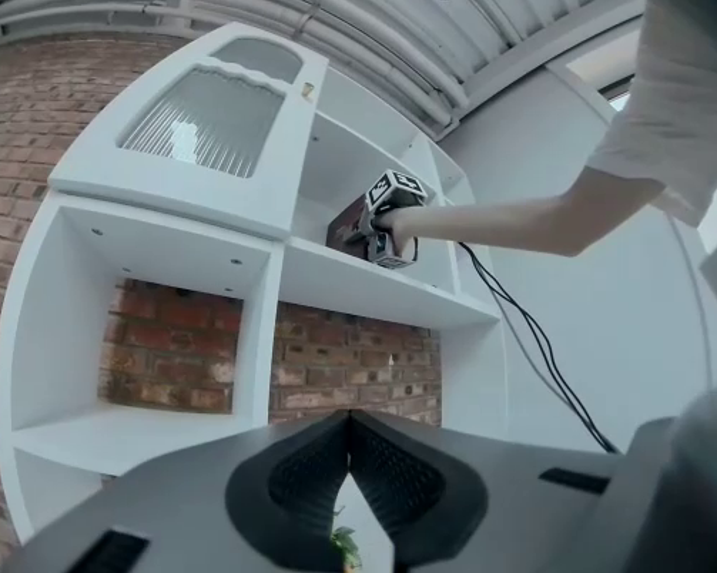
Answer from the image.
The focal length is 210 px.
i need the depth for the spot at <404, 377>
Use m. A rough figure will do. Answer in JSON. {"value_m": 0.72}
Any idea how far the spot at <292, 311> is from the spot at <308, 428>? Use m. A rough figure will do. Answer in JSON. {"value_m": 0.49}
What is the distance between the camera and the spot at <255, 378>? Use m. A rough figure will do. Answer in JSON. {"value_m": 0.18}
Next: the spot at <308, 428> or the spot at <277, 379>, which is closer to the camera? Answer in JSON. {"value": "spot at <308, 428>"}
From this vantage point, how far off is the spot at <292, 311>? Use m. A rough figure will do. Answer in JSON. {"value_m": 0.54}
